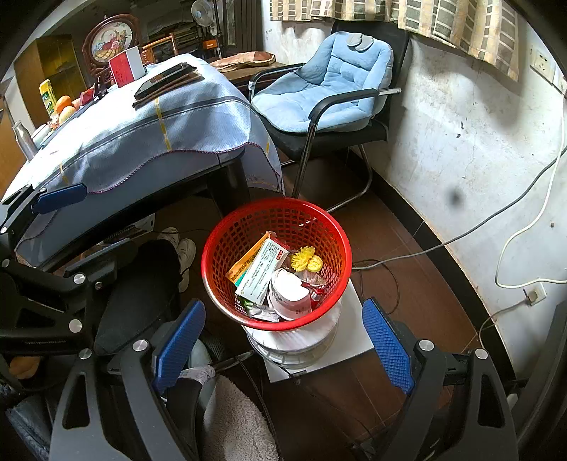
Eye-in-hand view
1. In terms of depth, which comes first from the camera: the point at (452, 293) or the point at (408, 73)? Answer in a sentence.
Of the point at (452, 293) and the point at (408, 73), the one in front from the camera's view is the point at (408, 73).
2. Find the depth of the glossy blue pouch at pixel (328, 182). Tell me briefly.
There isn't a glossy blue pouch in this view.
3. How far is the point at (444, 273) from me, looking through this camera? Tell me briefly.
The depth at the point at (444, 273) is 806 millimeters.
4. Tell me the distance from the viewpoint to the medicine box at pixel (264, 271). Answer in a sentence.
The medicine box at pixel (264, 271) is at a depth of 338 millimeters.
